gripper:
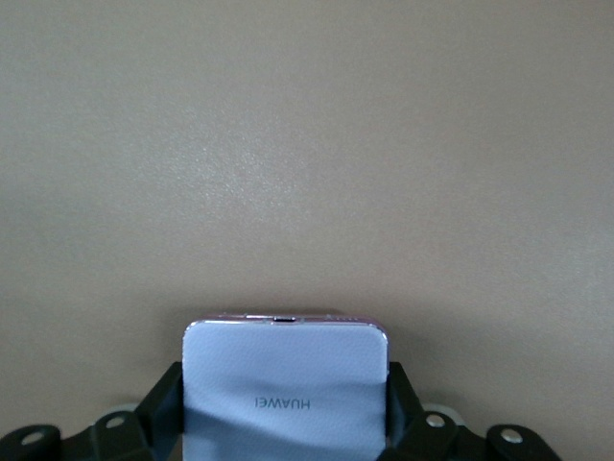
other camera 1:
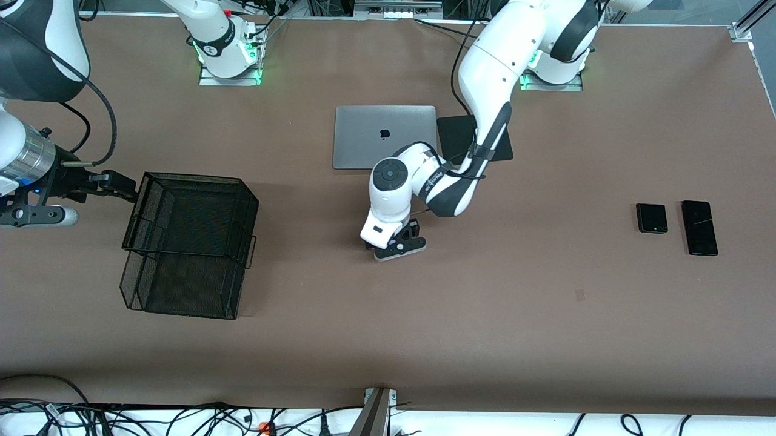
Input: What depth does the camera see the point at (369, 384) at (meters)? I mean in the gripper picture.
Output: 0.128 m
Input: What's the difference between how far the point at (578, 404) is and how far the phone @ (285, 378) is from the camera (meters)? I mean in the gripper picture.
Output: 0.030 m
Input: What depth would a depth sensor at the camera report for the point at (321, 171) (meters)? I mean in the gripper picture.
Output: 0.156 m
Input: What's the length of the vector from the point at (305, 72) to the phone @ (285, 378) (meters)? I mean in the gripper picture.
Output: 0.121 m
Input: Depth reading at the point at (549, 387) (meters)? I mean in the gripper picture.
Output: 0.157 m
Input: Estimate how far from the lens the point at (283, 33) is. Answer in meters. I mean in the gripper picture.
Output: 0.156 m
